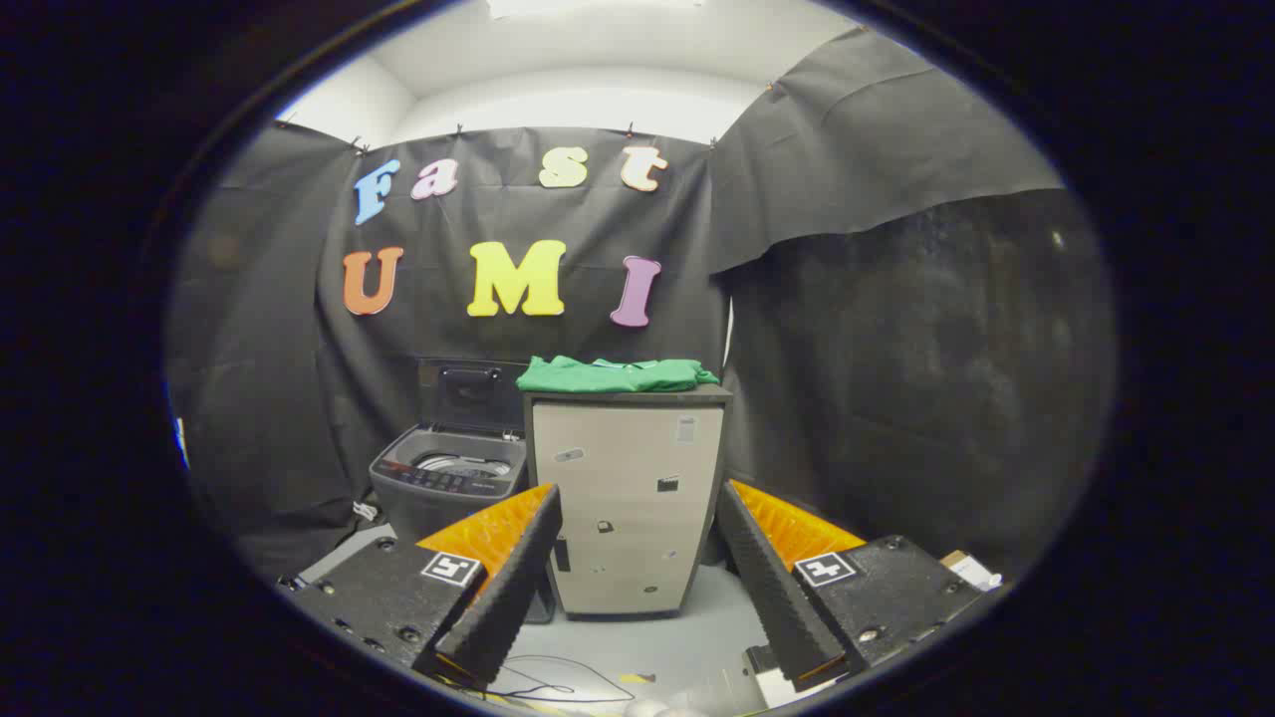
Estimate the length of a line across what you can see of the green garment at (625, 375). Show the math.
True size ≈ 39.1 cm
Opposite edges: (524, 373), (717, 378)
Apparent size = √((717 − 524)² + (378 − 373)²) = 193 px
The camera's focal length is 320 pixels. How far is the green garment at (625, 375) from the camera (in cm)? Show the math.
Distance = focal length × true size / apparent size = 320 × 39.1 / 193 = 64.8 cm
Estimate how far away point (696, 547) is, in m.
0.599
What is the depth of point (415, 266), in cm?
96.4
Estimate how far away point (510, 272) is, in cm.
105.8
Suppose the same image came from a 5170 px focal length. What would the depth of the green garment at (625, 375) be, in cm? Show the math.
Distance = focal length × true size / apparent size = 5170 × 39.1 / 193 = 1047.4 cm
